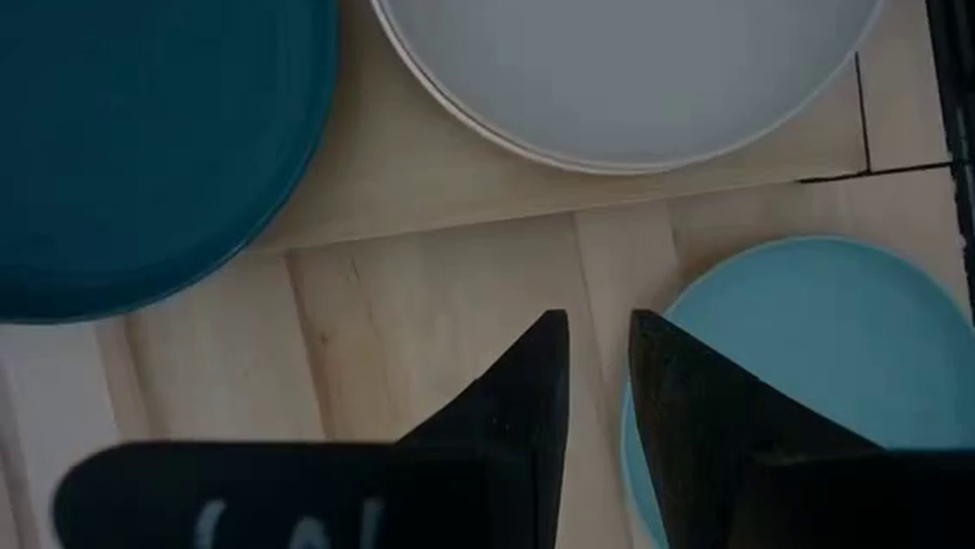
Seen from the wrist camera, the light aqua plate located at (818,309) is offset from the fingertips by 12.4cm right.
The light aqua plate located at (818,309) has a depth from the camera of 28.6cm.
The z-distance from the camera to the dark teal plate located at (169,21) is 20.2cm.
Seen from the wrist camera, the dark teal plate located at (169,21) is offset from the fingertips by 15.2cm left.
